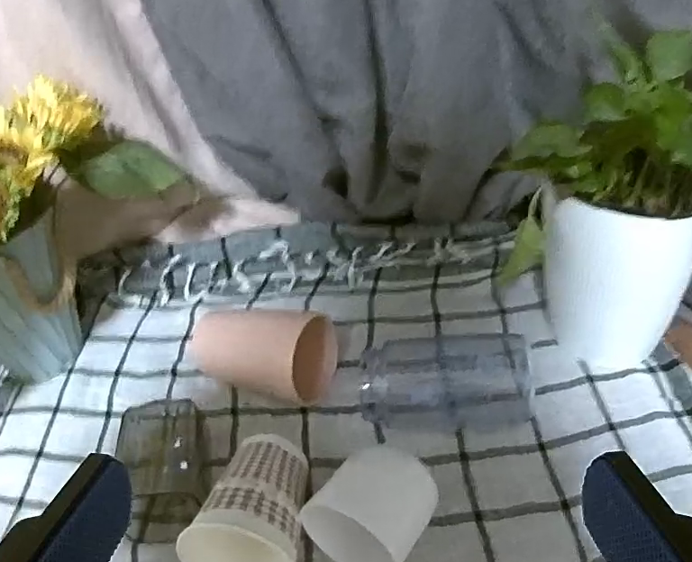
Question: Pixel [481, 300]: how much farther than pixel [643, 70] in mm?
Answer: 169 millimetres.

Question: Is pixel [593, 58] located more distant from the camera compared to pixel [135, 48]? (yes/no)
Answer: No.

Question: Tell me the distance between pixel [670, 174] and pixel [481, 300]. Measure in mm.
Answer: 222 millimetres.

